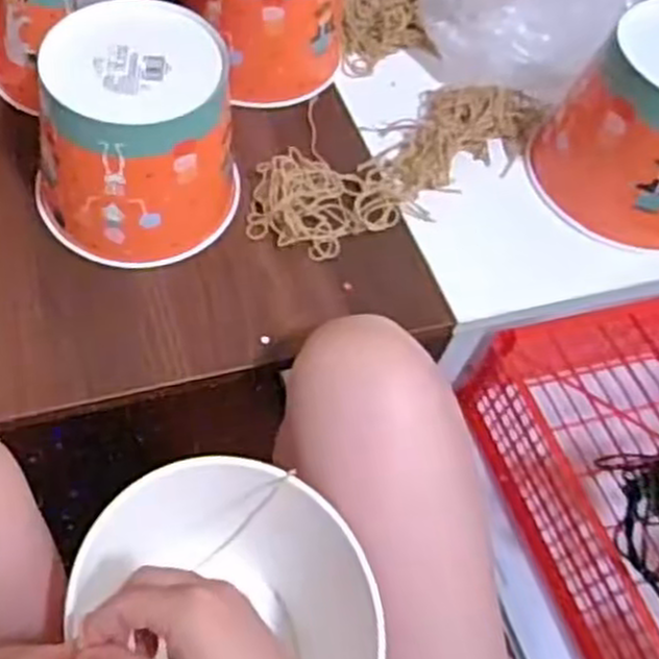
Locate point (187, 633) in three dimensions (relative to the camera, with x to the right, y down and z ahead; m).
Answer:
(-0.065, 0.130, 0.360)

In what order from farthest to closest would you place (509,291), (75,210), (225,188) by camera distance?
(509,291) > (225,188) > (75,210)

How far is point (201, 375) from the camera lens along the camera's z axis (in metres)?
0.569

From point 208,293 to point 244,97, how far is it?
20.2 centimetres

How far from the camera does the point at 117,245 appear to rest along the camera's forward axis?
0.577 meters

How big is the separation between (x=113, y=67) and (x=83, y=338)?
0.194 metres

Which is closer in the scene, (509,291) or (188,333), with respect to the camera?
(188,333)

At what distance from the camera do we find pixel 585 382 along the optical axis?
973mm

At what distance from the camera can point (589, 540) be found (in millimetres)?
912

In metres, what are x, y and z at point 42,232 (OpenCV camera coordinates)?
(-0.226, -0.077, 0.597)

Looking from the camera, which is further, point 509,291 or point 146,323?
point 509,291

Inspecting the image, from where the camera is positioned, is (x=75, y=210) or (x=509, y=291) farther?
(x=509, y=291)

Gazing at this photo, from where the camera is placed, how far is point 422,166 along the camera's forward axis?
0.679m

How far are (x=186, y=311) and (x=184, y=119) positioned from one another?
14.7 centimetres

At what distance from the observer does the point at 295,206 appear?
2.090ft

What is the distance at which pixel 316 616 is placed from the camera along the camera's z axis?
554mm

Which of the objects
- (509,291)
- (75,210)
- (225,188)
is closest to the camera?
(75,210)

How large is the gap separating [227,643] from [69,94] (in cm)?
35.0

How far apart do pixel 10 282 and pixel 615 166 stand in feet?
1.530

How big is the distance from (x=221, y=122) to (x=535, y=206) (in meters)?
0.295

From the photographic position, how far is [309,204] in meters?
0.641

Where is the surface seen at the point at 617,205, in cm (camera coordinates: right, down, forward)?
(21.9, -10.1, 66.7)

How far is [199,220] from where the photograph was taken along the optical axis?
594mm
